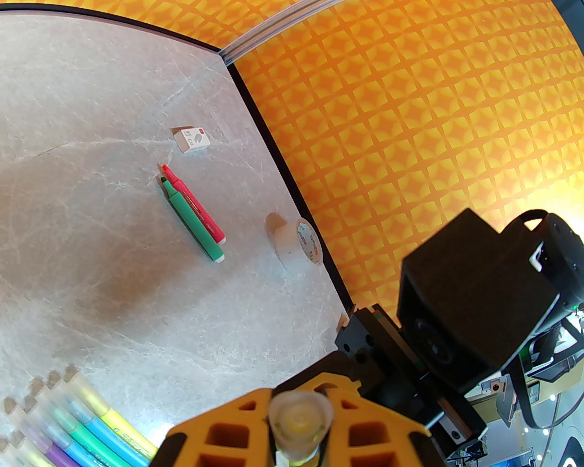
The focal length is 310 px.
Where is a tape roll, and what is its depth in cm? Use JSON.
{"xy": [299, 250], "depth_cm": 49.5}
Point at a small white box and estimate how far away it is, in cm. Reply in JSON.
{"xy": [191, 138], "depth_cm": 38.4}
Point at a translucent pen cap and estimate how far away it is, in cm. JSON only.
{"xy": [82, 388], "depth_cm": 16.6}
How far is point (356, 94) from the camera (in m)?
0.615
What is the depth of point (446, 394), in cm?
12.2
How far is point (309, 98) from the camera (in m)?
0.649
